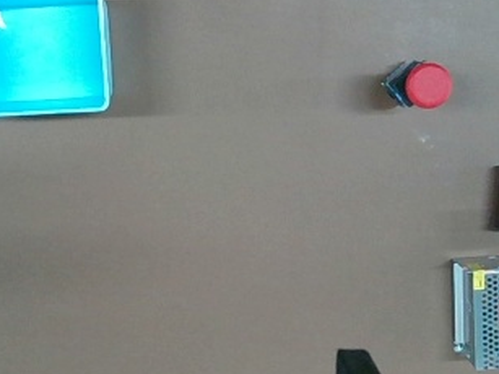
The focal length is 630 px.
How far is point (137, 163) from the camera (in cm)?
61.4
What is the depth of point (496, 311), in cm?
58.9
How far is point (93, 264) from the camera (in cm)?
62.5
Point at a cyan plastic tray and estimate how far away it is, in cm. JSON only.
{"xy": [23, 52], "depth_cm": 60.5}
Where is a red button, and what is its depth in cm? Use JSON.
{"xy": [428, 85], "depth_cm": 52.4}
